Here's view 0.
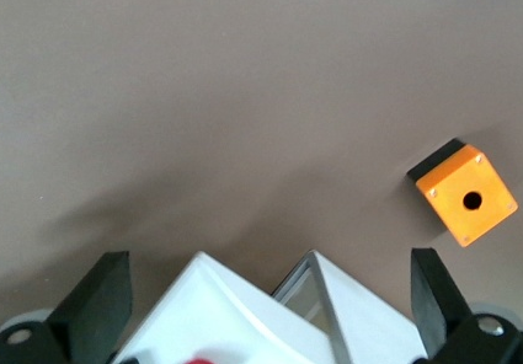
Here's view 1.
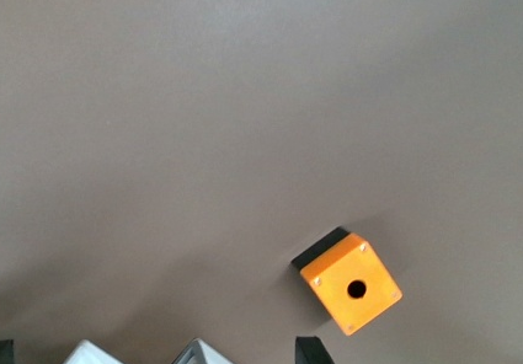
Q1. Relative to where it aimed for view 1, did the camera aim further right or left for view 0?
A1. Left.

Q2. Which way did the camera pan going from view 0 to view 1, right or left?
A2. Right.

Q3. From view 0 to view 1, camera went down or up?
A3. Up.

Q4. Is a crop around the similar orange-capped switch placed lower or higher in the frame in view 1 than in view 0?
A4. Lower.

